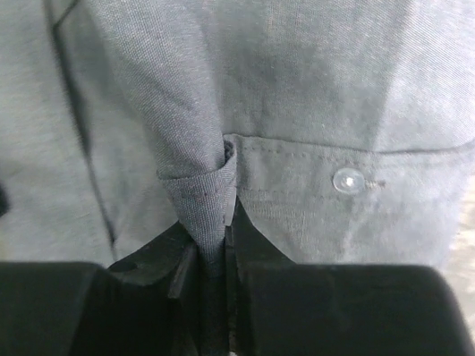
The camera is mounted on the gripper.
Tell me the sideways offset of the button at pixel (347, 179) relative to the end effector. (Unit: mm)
Maybe 66 millimeters to the right.

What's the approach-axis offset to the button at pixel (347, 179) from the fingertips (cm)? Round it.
3 centimeters in the pointing direction.

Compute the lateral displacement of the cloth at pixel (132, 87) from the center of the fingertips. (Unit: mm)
That's 29 millimeters to the left.

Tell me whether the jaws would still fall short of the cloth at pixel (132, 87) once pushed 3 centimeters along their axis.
Nope

